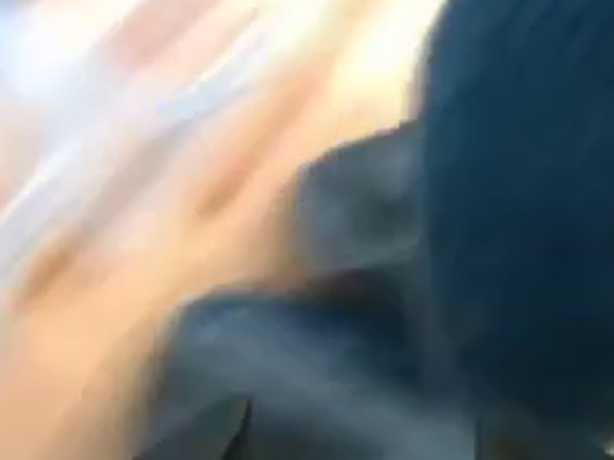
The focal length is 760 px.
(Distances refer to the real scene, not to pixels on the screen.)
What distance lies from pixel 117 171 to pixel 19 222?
0.061 metres

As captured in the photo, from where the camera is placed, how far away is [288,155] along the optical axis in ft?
1.512

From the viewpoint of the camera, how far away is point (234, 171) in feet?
1.447

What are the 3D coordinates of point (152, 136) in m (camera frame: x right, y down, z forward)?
(-0.087, -0.052, 0.435)

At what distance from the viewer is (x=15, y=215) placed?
1.249 ft

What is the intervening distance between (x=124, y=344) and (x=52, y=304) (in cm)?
3.9

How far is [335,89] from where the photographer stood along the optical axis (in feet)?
1.650

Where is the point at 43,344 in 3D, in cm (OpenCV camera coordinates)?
(-12.4, 5.4, 35.1)

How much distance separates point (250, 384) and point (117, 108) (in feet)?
0.710

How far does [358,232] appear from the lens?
1.368ft

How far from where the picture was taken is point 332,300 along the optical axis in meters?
0.379

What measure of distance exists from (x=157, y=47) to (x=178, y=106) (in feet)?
0.147

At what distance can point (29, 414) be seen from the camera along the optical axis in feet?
1.089

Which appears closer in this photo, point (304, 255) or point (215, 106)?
point (304, 255)

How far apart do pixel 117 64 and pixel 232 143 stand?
0.267 feet

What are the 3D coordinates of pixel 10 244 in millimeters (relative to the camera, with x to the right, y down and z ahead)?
(-145, 7, 372)

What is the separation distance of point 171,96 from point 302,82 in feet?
0.292

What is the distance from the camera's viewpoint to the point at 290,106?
48.2cm

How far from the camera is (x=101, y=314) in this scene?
36.8 cm
